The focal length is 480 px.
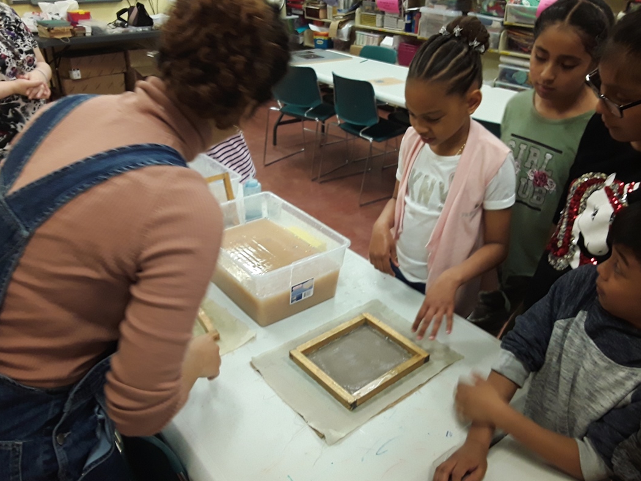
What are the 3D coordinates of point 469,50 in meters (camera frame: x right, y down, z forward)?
(0.35, -0.45, 1.14)

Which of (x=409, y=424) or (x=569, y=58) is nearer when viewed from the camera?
(x=409, y=424)

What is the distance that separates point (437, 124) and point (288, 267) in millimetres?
488

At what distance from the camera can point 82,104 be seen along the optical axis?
2.14ft

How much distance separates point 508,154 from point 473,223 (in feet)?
0.61

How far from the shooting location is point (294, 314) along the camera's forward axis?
1.13 m

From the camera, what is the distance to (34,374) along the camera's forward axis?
64 cm

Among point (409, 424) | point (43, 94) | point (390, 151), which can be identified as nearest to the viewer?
point (409, 424)

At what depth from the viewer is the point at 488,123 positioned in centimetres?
260

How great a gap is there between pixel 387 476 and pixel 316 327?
39cm

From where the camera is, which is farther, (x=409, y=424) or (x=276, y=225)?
(x=276, y=225)

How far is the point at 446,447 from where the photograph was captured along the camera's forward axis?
82 cm

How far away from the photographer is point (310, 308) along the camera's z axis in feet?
3.78

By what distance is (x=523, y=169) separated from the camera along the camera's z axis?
1329mm

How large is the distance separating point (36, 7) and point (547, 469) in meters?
5.66

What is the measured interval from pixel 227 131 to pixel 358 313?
573mm

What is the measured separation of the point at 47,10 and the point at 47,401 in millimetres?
5021

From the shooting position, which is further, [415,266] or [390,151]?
[390,151]

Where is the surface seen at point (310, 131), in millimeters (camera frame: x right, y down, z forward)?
(-111, -1153, 5059)

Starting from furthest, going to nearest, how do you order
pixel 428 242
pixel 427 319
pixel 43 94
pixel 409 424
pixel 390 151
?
1. pixel 390 151
2. pixel 43 94
3. pixel 428 242
4. pixel 427 319
5. pixel 409 424

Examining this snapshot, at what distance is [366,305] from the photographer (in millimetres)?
1161

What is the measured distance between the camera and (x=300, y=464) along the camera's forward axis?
0.77 meters

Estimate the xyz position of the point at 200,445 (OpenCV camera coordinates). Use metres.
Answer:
(-0.20, 0.34, 0.80)
